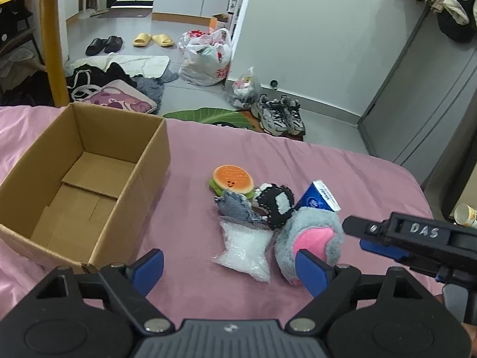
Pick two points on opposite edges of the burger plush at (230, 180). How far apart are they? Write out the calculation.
Real size ≈ 6.0 cm
Opposite edges: (210, 180), (253, 180)
Apparent size = 253 − 210 = 43 px
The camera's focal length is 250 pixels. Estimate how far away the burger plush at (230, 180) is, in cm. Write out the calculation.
Depth = focal length × real size ÷ apparent size = 250 × 6.0 ÷ 43 = 34.9 cm
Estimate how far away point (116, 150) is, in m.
0.328
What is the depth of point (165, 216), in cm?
31.1
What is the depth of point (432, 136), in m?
0.837
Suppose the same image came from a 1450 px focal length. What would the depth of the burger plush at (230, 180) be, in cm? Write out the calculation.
Depth = focal length × real size ÷ apparent size = 1450 × 6.0 ÷ 43 = 202.3 cm
